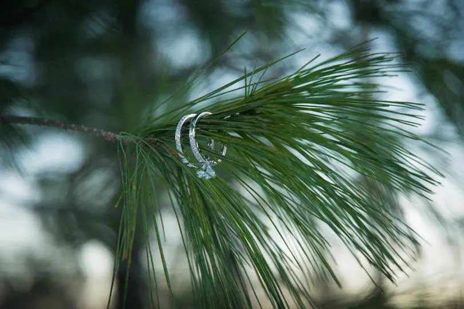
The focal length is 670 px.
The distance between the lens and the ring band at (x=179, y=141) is 23 cm.
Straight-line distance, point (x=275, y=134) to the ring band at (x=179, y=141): 3 cm.
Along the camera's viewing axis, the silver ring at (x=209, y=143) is 25 cm out.
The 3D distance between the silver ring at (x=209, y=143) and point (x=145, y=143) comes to 2 cm.
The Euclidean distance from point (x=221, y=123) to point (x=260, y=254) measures 5 cm.
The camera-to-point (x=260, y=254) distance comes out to 23 cm.
